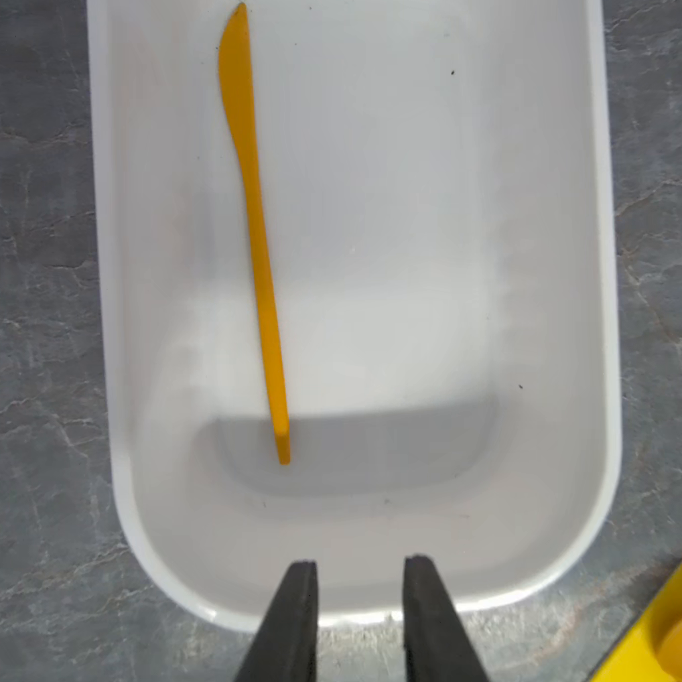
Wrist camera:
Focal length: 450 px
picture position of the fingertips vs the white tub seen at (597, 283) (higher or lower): Lower.
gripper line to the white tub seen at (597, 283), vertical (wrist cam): Up by 1.3 inches.
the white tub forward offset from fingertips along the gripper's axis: 3.2 inches.
